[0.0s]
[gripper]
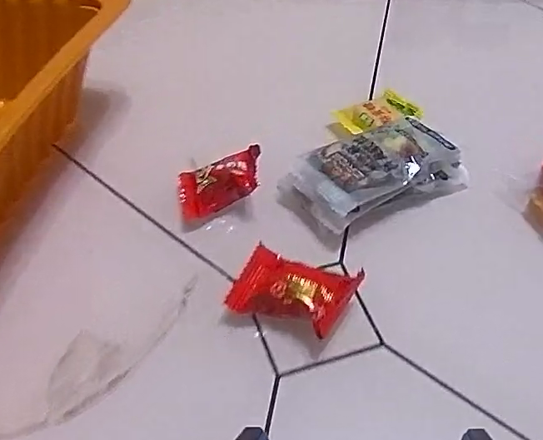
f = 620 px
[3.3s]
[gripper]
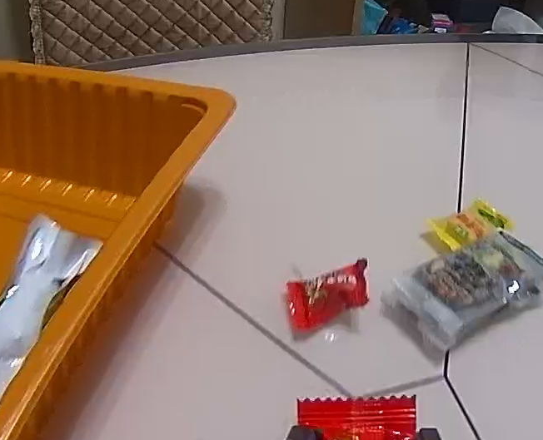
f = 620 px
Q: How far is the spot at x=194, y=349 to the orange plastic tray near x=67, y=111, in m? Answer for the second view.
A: Roughly 0.164m
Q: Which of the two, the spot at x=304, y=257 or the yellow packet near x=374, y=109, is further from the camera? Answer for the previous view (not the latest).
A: The yellow packet near x=374, y=109
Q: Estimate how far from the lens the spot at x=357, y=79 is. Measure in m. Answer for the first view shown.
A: Roughly 0.373m
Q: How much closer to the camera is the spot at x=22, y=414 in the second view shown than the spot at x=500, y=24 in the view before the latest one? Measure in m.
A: 0.266m
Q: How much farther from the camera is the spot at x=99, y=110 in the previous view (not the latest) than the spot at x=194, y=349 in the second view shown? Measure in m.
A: 0.063m
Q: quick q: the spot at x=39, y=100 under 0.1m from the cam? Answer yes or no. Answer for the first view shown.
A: No
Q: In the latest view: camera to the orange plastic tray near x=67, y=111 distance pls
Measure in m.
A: Roughly 0.349m
